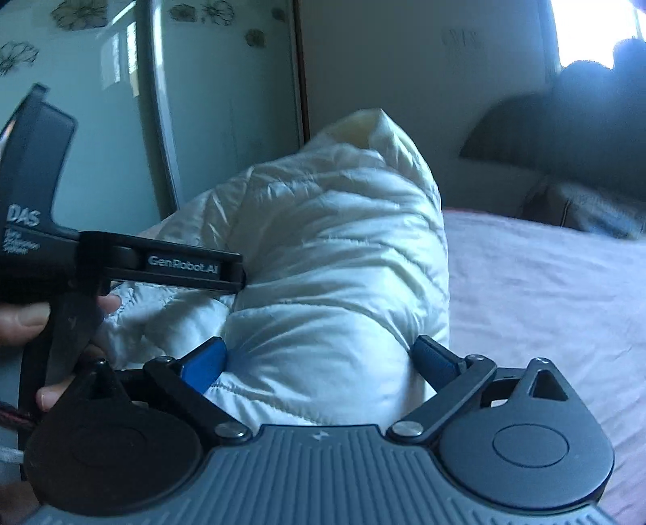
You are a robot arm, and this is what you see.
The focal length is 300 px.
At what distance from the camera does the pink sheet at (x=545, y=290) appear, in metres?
around 0.272 metres

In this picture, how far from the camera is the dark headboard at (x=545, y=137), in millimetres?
around 881 millimetres

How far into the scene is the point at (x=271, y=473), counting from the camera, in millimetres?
around 45 millimetres

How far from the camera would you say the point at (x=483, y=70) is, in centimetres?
around 89.0 centimetres

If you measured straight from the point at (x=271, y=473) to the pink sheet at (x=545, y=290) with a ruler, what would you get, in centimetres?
around 34.5 centimetres

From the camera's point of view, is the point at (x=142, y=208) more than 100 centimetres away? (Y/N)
N

